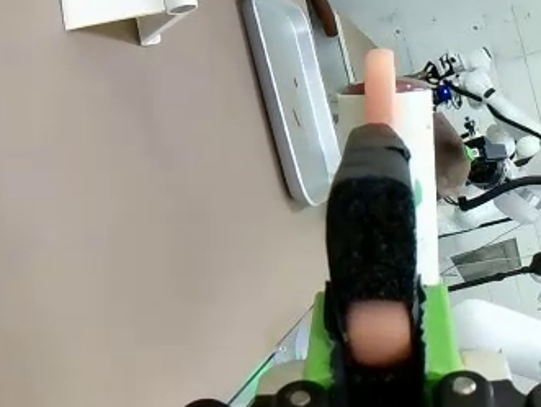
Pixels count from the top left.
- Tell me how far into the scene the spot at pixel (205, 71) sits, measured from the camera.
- ~27.5 inches
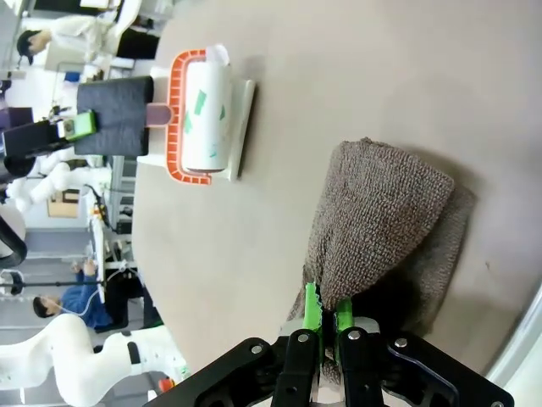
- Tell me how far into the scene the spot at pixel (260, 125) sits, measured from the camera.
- ~11.4 inches
